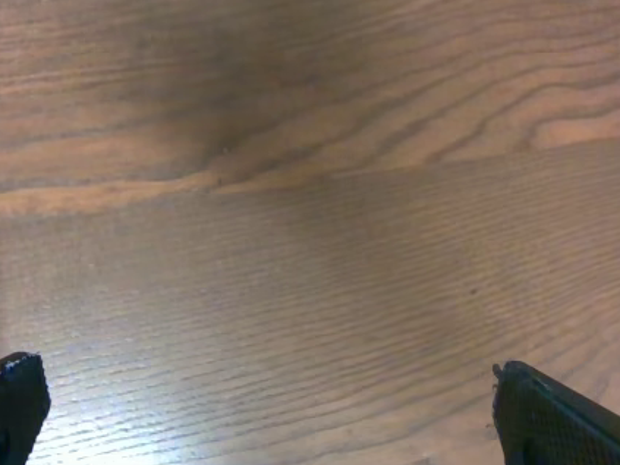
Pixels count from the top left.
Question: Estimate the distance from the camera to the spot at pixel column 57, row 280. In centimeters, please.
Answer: 25.9 centimeters

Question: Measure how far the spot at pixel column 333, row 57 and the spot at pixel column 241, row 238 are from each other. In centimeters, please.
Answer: 13.4 centimeters

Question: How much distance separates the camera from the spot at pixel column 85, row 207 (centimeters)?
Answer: 26.6 centimeters

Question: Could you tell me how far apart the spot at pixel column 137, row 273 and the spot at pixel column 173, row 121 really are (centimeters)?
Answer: 9.5 centimeters

